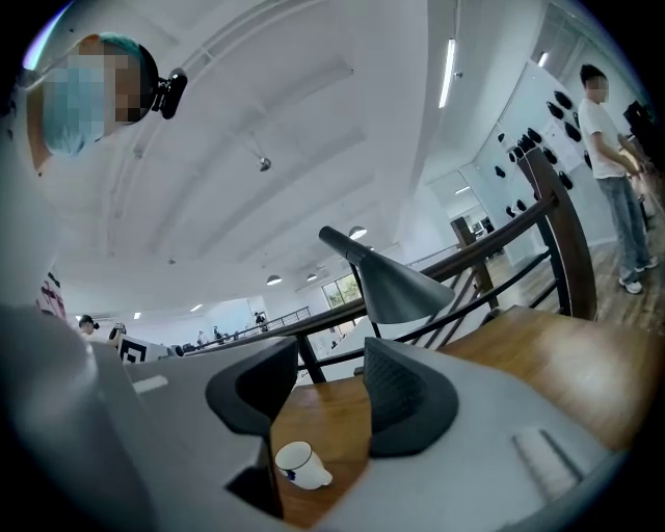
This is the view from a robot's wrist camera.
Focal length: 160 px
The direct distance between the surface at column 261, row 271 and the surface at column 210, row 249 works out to 2.45 meters.
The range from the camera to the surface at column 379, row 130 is 2.18 meters.
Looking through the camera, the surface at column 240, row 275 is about 5.86 meters away.
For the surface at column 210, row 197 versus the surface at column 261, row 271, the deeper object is the surface at column 261, row 271.
